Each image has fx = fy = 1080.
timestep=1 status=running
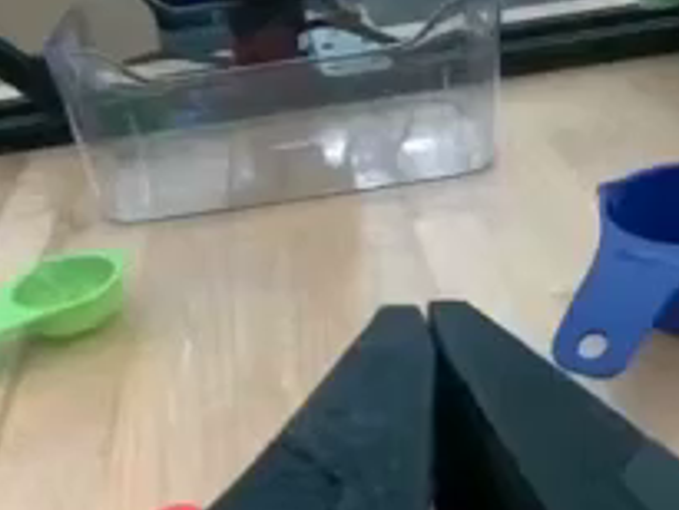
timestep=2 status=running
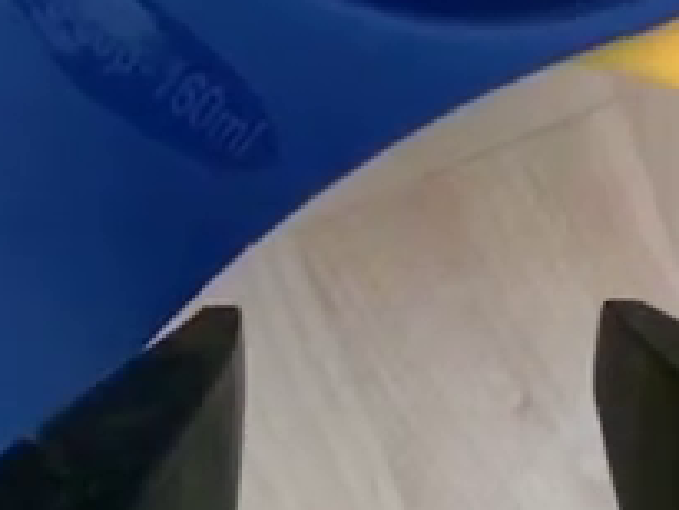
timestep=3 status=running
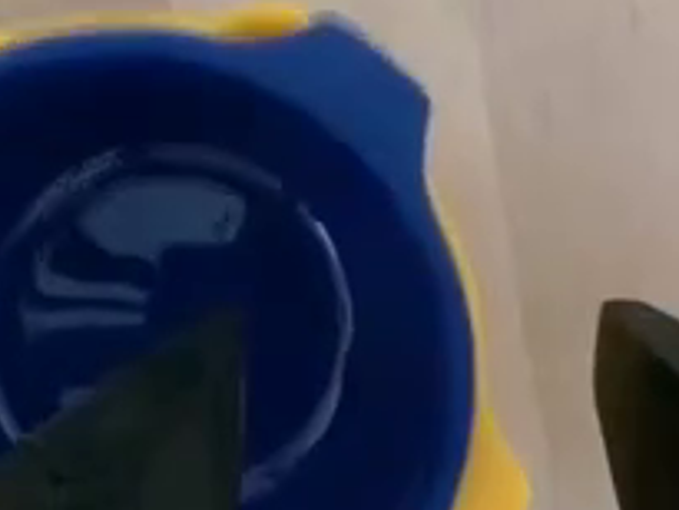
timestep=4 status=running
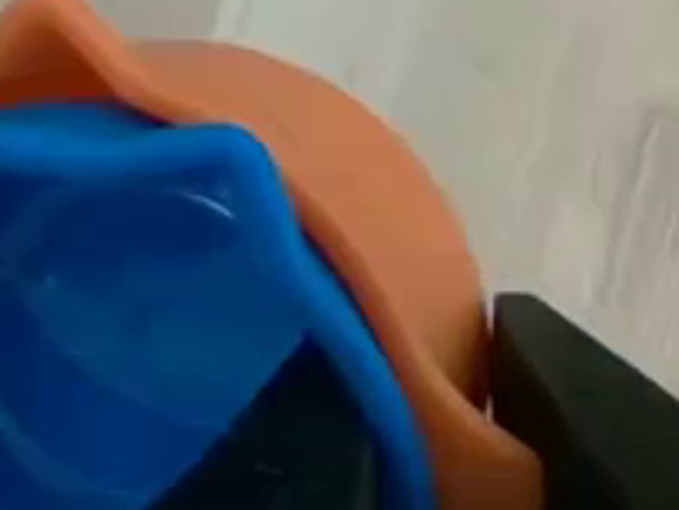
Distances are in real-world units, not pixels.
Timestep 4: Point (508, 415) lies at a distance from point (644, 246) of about 7.6 inches.
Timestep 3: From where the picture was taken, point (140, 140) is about 5.7 inches away.
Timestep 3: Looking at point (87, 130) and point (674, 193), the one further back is point (674, 193).
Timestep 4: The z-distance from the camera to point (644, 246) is 10.7 inches.
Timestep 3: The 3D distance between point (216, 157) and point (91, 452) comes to 3.1 inches.
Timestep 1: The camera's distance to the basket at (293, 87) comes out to 21.9 inches.
